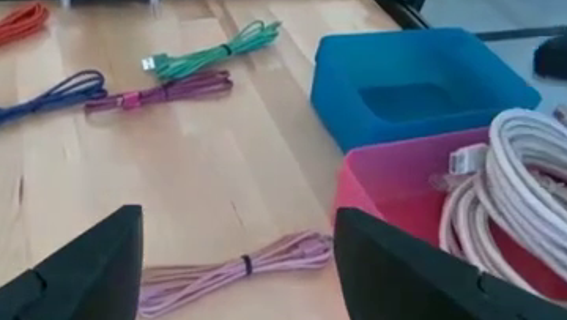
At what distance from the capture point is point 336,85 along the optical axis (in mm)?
493

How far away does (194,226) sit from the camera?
0.400m

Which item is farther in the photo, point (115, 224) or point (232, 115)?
point (232, 115)

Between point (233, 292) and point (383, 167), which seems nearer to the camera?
point (233, 292)

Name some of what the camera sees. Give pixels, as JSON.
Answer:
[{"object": "coil", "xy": [553, 200]}, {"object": "pink cable", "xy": [237, 273]}]

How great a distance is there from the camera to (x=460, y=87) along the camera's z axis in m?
0.601

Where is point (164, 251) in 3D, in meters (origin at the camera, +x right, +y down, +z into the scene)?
(-0.090, 0.069, 0.377)

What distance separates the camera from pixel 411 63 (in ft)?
1.941

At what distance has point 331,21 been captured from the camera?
0.663 metres

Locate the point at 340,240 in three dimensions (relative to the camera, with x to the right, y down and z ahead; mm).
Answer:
(11, 16, 108)

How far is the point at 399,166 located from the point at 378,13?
1.110 feet

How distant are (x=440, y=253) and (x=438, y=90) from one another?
0.544m

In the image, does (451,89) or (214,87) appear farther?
(451,89)

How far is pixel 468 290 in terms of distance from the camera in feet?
0.245

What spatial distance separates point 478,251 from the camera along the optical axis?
38.3 cm

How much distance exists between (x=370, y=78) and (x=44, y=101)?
1.121ft

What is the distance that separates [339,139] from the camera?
0.501 meters

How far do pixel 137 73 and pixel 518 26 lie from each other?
2651 mm
